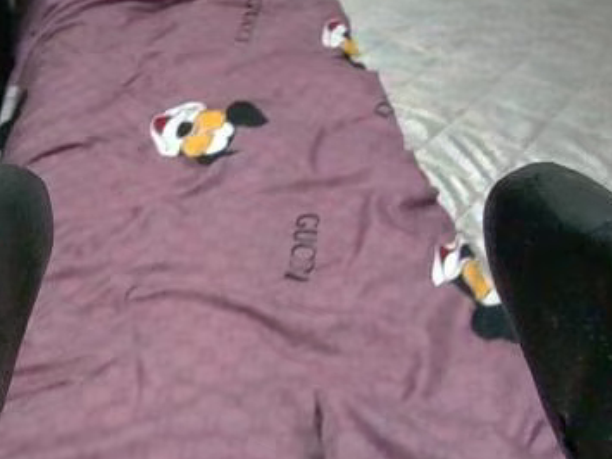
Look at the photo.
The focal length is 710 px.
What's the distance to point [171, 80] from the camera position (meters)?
Approximately 0.858 m
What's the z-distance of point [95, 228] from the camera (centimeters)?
Approximately 64.1 cm
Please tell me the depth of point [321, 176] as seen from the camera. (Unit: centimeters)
Approximately 73.2 cm
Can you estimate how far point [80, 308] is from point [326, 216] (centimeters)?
Approximately 24.9 cm
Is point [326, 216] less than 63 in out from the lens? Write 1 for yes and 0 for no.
1
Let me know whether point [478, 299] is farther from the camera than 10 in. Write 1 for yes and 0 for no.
1
